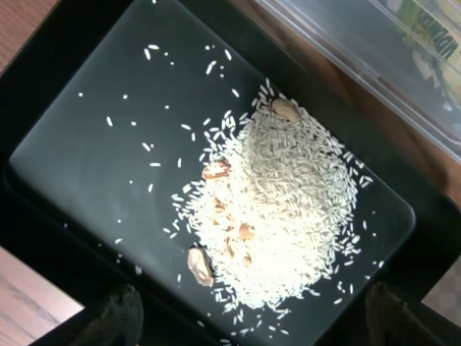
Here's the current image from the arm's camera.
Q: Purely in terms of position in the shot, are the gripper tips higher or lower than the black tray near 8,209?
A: lower
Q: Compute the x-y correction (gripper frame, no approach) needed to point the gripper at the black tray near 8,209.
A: 15 centimetres to the left, then 3 centimetres down
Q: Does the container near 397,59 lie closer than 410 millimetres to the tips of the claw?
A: yes
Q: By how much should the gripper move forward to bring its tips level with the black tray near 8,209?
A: 11 centimetres
